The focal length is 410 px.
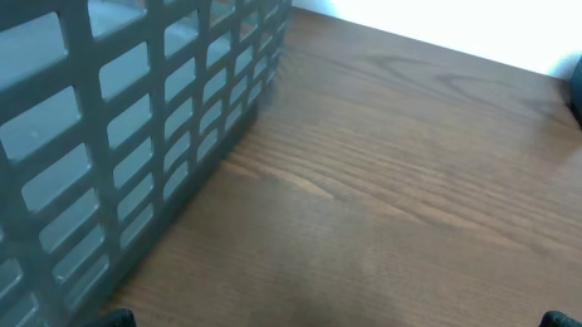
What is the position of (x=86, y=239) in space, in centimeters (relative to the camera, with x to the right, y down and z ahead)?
(-9.2, 3.5, 19.3)

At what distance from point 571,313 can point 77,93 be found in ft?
1.010

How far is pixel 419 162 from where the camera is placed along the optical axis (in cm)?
35.5

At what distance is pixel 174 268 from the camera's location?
0.251m

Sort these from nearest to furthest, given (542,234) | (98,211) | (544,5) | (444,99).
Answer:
1. (98,211)
2. (542,234)
3. (444,99)
4. (544,5)

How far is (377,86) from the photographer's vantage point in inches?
17.52

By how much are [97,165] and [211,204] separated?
0.138 metres

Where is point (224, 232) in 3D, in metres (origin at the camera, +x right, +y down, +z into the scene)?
(-0.044, 0.046, 0.276)

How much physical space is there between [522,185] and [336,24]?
0.324m

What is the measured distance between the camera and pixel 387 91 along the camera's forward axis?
1.447ft

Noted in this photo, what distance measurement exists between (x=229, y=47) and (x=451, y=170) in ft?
0.734

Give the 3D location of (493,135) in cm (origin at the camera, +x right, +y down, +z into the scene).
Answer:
(20.9, -3.0, 40.4)

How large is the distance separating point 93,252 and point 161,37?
0.095m

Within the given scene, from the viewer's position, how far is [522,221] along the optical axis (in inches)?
12.35

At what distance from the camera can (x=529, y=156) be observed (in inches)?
15.10

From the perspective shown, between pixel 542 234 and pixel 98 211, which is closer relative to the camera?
pixel 98 211

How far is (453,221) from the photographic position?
30.6cm

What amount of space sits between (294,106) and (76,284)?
0.837ft

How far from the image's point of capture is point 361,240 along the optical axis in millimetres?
282

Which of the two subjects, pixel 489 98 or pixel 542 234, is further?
pixel 489 98

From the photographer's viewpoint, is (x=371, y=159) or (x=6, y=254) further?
(x=371, y=159)

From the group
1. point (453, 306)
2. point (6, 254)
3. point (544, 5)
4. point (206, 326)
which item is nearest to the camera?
point (6, 254)

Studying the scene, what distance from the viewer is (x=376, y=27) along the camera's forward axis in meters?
0.564
